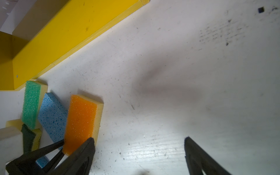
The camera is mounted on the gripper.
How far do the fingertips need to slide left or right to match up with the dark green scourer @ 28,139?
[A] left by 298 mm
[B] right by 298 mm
A
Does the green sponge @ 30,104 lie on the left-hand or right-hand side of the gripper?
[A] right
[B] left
B
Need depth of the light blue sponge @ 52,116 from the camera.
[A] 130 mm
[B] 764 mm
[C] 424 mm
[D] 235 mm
D
